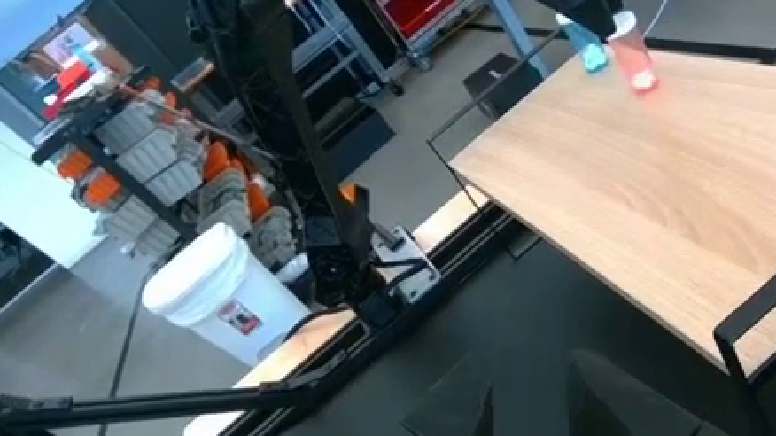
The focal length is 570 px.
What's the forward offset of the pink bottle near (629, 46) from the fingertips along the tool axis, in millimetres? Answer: 389 mm.
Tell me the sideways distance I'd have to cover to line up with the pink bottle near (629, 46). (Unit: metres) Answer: Right by 0.113 m.
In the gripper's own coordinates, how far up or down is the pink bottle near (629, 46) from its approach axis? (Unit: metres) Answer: Up by 0.066 m.
